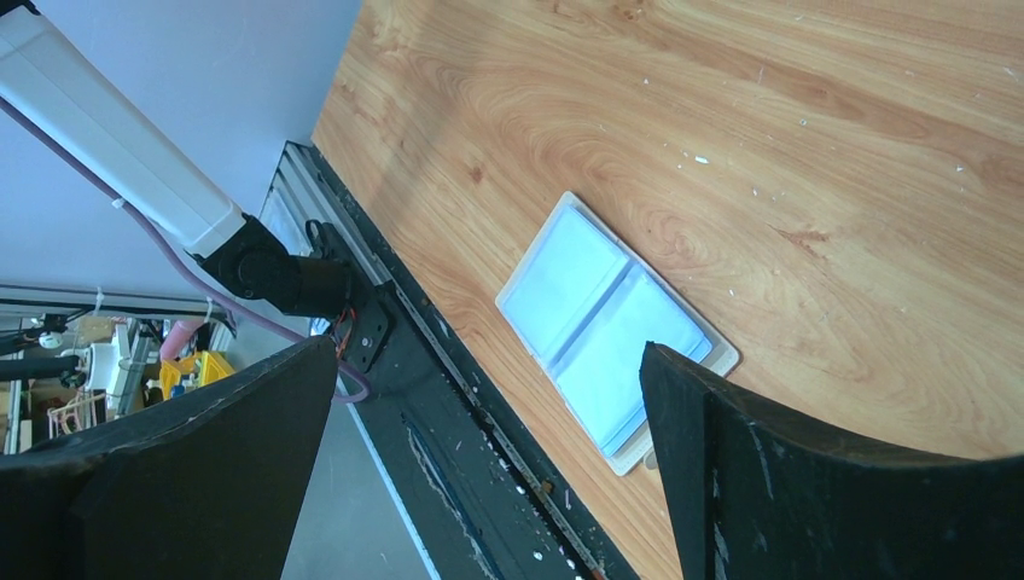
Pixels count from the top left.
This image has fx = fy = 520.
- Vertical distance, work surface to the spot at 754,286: 0.0 centimetres
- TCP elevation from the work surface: 17.6 centimetres
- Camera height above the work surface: 27.8 centimetres
